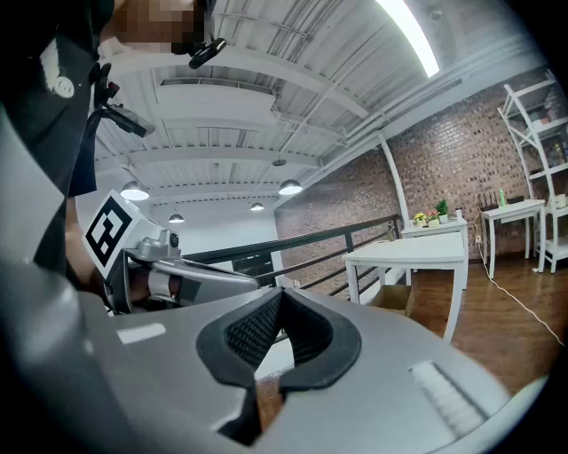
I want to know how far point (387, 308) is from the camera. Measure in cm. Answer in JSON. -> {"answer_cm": 100.4}
